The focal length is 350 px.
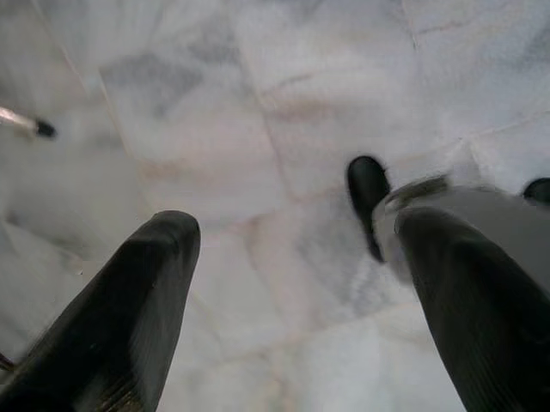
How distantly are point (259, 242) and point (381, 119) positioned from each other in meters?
0.304

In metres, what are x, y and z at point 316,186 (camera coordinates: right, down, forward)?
(0.066, -0.036, 0.621)

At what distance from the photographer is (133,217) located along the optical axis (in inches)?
26.42

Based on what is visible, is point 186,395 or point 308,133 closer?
point 308,133

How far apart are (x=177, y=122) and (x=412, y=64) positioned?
1.350 ft

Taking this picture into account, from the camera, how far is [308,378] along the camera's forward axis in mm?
688

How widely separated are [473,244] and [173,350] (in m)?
0.072

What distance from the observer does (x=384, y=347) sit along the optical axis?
65.9 centimetres

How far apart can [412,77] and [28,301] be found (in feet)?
2.937

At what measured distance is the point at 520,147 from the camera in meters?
0.578

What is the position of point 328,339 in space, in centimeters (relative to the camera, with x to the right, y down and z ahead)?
(9.4, 25.1, 66.8)

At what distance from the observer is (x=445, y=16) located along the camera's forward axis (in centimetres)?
55.7

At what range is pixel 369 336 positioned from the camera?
65.9 centimetres

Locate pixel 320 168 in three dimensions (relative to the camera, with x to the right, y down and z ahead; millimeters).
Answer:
(71, -67, 615)

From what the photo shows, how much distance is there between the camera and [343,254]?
2.088ft

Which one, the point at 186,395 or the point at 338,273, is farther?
the point at 186,395

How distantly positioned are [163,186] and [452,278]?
63.3cm

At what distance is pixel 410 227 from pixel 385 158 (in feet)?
1.743

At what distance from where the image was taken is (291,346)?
0.678m

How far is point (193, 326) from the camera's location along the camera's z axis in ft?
2.261

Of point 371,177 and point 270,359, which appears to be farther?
point 270,359
